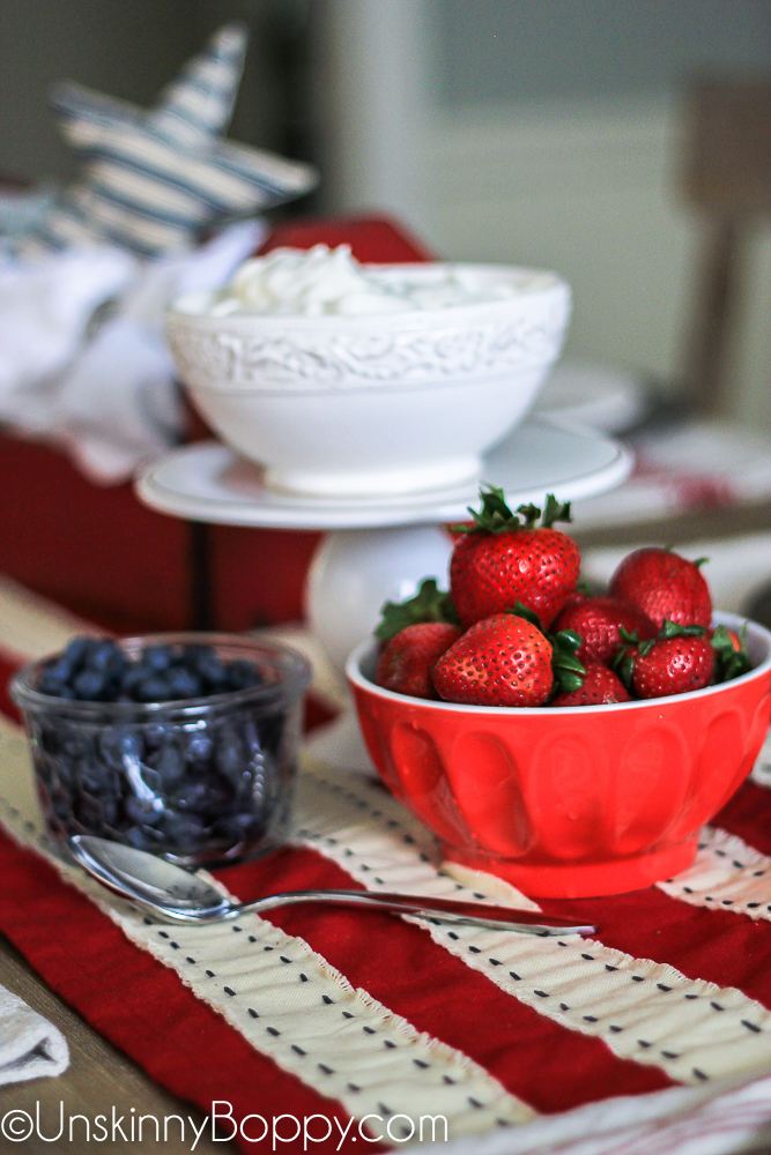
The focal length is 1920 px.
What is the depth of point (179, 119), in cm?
123.9
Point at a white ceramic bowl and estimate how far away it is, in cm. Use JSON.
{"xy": [371, 386], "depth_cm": 75.3}
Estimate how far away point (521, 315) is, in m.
0.770
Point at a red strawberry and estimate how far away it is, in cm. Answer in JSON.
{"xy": [513, 561], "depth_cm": 68.5}
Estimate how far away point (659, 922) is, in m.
0.677
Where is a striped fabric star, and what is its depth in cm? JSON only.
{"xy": [164, 161], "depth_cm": 122.0}
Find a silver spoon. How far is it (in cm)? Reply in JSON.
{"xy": [210, 903], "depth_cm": 69.5}
